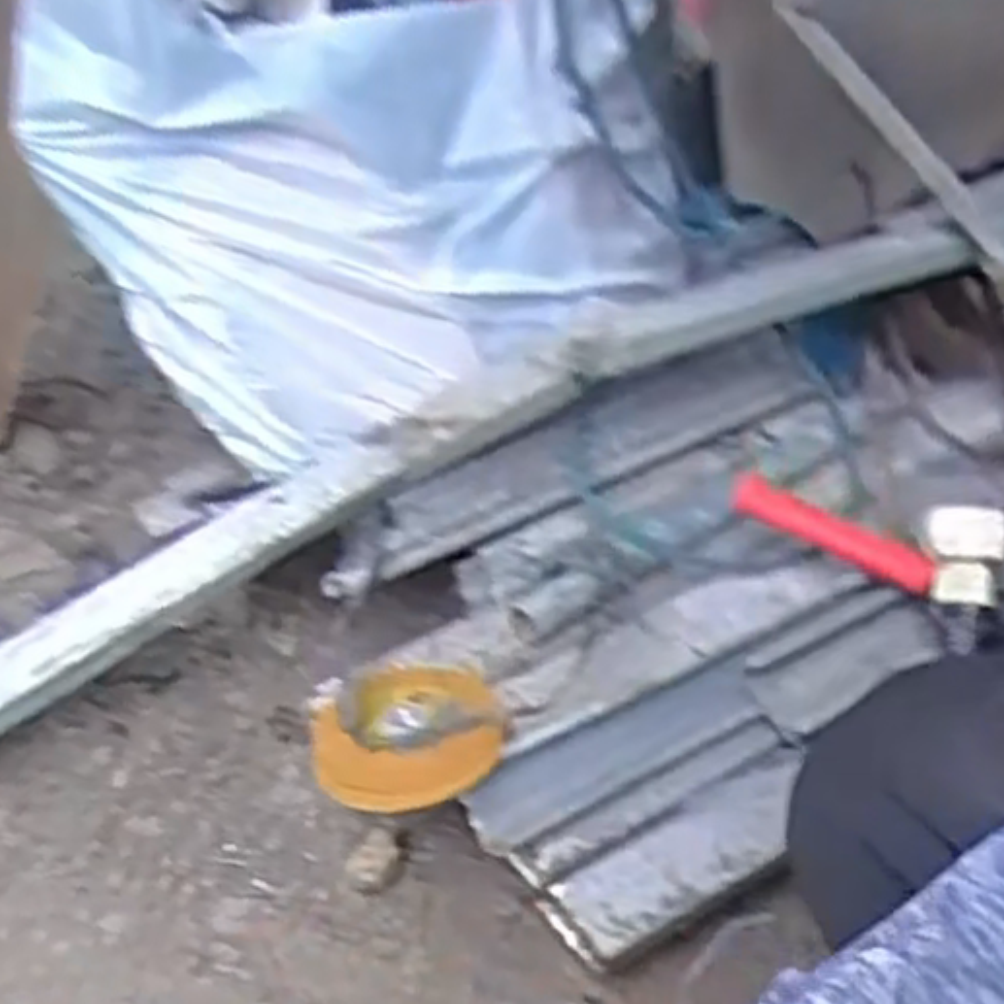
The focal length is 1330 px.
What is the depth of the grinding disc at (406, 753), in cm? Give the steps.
Edge pixels: (308, 736), (508, 736)
True size: about 11.4 cm
Size in pixels = 508 - 308 = 200 px
Distance = focal length * true size / size in pixels = 1330 * 11.4 / 200 = 75.8 cm
